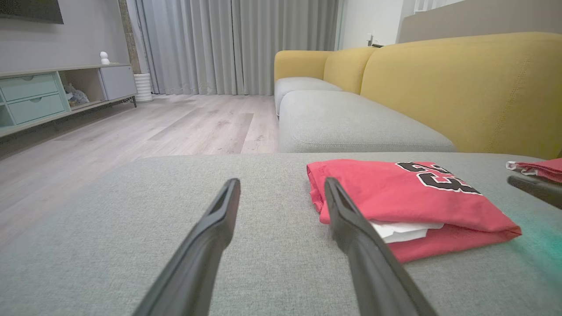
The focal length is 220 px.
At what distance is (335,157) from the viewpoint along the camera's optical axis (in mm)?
450

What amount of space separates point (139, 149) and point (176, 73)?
8.200 feet

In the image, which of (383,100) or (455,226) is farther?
(383,100)

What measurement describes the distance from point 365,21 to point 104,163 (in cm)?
260.3

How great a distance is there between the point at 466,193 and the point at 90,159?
1.73m

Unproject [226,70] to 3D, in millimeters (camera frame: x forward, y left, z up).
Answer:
(3393, 868, 1536)

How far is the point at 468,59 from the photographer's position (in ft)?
2.32

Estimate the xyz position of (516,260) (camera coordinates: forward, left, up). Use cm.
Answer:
(20.8, -24.5, -9.7)

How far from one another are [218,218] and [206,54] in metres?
3.83

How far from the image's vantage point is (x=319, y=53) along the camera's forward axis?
2582mm

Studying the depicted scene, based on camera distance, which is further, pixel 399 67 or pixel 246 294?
pixel 399 67

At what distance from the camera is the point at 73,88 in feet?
6.22

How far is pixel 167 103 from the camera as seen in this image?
109.98 inches

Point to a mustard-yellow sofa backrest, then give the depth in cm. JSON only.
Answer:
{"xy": [461, 87], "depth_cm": 72.6}

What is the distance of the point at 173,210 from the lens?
0.914 ft

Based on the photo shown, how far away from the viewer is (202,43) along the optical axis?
126.71 inches

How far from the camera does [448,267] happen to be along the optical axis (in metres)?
0.20

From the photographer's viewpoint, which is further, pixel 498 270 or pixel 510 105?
pixel 510 105
